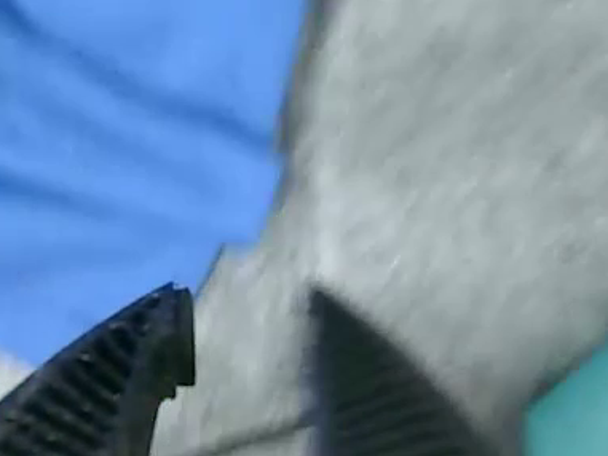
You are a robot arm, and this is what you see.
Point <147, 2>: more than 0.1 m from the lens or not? yes
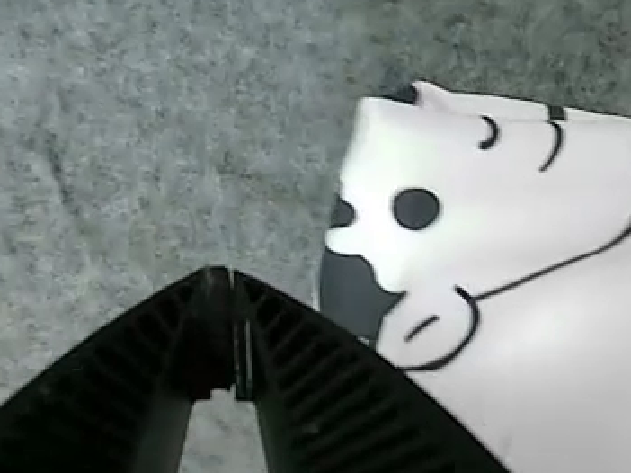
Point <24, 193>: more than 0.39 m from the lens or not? no
